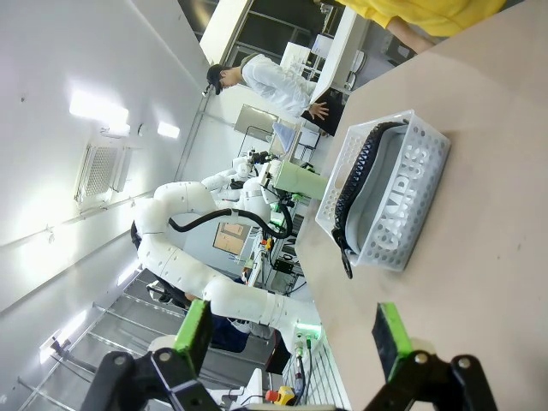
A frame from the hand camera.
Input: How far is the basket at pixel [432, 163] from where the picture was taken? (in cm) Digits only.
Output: 36.6
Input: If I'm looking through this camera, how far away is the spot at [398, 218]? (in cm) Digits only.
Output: 37.8
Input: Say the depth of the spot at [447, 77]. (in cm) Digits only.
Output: 41.3
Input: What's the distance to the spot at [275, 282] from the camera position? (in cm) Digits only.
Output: 261.7
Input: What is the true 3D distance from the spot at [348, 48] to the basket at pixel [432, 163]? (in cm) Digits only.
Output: 142.4
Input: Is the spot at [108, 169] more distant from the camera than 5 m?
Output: No
